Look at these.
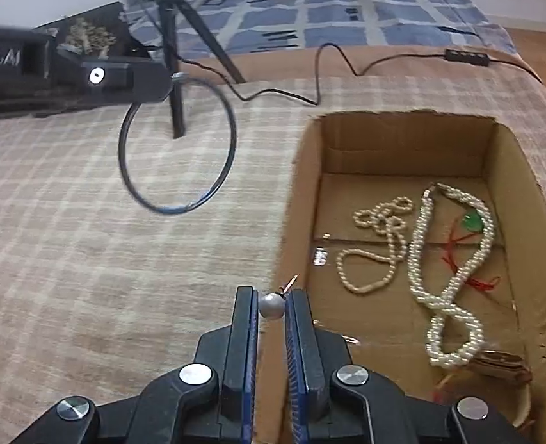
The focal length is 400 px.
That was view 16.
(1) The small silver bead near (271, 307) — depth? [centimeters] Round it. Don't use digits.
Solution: twelve centimetres
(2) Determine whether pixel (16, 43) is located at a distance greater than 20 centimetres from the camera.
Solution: nope
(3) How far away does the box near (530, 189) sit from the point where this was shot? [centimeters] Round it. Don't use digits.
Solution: twenty-four centimetres
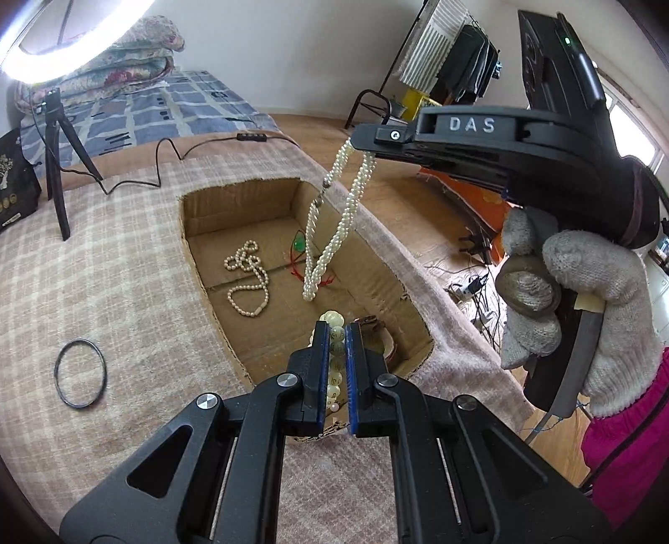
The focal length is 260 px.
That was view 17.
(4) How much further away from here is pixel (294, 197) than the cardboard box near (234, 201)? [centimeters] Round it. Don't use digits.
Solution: five centimetres
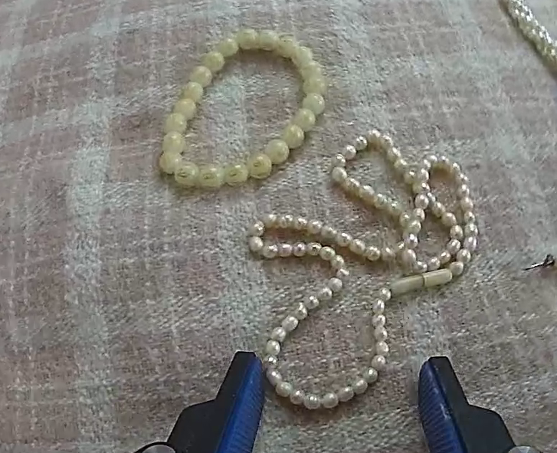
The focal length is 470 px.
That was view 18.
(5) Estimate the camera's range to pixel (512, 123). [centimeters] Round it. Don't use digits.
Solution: fifteen centimetres
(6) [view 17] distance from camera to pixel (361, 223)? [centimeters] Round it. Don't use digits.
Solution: forty centimetres
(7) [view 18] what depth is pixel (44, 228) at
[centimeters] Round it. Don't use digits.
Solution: fourteen centimetres
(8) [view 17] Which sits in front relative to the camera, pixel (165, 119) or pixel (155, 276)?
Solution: pixel (155, 276)
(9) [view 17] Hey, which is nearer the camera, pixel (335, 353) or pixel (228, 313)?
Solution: pixel (335, 353)
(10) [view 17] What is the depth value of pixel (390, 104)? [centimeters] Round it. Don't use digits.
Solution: one hundred sixty-five centimetres
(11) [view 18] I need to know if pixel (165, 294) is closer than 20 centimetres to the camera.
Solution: yep
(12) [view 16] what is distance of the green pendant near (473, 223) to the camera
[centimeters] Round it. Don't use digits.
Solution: twenty-eight centimetres
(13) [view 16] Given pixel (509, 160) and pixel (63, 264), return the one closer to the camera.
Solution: pixel (509, 160)
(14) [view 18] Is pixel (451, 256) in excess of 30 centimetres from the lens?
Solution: nope
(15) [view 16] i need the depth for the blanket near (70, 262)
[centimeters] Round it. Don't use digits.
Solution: thirty-three centimetres
